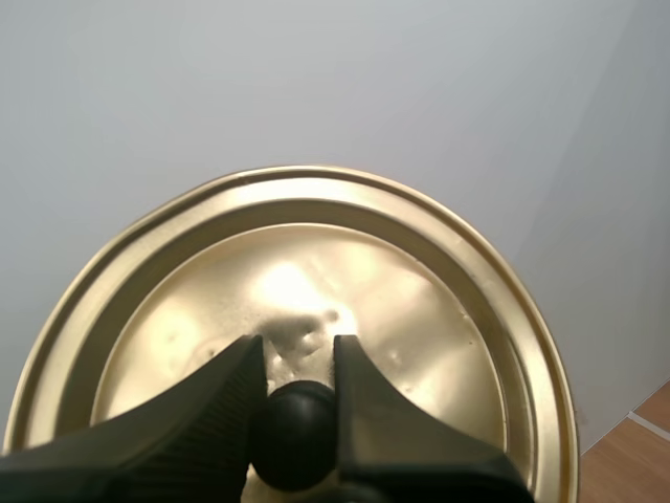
Of point x=630, y=468 and point x=211, y=41, the one farther from the camera is point x=630, y=468.
From the lens, point x=132, y=48 is about 11.5in away.
From the lens, point x=291, y=157 is about 13.7in away.
The vector from point x=58, y=38 to point x=132, y=48 has a length of 1.8in.
The estimated distance from point x=291, y=157 to point x=630, y=468 is 24.2in.
